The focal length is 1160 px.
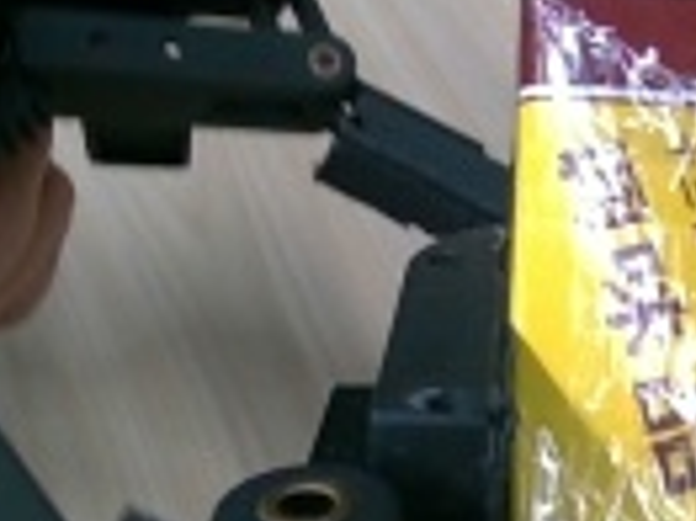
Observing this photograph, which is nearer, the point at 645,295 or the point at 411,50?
the point at 645,295

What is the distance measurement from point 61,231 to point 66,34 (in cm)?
6.2

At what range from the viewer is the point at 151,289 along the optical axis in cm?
31.0

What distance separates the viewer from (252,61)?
0.181m

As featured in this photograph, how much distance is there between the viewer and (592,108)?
96 mm

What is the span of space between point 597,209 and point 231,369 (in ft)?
0.672

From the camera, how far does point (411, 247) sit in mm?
288

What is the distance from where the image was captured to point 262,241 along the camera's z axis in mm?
305

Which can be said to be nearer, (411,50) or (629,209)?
(629,209)

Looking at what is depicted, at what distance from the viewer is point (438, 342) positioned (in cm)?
8.5

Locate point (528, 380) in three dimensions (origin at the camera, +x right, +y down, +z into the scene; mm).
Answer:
(14, 9, 86)

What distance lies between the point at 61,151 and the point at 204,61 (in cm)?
17.7

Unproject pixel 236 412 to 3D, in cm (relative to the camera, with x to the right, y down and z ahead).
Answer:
(-2.5, 3.6, 28.1)

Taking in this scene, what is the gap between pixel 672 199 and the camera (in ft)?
0.299

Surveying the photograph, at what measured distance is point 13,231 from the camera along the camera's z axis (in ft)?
0.680

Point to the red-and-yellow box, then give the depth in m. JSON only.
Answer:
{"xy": [666, 369], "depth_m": 0.085}

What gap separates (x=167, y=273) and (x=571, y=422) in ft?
0.770
